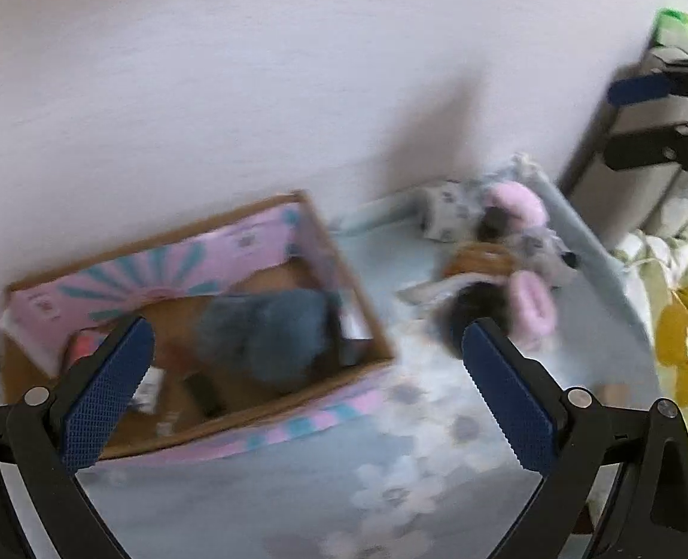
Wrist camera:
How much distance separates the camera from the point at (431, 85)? 0.290 m
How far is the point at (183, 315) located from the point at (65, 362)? 0.153 m
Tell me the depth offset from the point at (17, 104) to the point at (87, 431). -0.082 m
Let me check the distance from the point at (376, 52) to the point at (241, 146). 0.129 m
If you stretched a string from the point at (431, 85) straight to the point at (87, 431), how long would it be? 0.336 m
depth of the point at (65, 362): 0.310 m
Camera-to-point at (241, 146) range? 0.265 m
